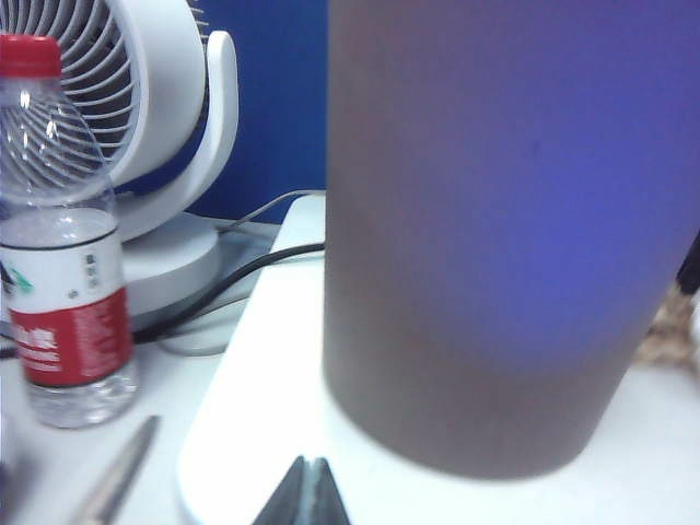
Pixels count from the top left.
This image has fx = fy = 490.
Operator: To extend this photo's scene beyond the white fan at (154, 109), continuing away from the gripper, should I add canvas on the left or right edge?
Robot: left
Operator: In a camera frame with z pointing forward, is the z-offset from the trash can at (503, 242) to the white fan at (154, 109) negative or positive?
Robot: positive
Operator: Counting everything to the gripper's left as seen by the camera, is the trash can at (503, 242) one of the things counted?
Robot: no
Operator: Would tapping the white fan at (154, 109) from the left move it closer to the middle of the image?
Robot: yes
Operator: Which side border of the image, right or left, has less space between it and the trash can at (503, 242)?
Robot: right
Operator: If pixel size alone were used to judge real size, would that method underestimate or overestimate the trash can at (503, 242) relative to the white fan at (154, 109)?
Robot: overestimate
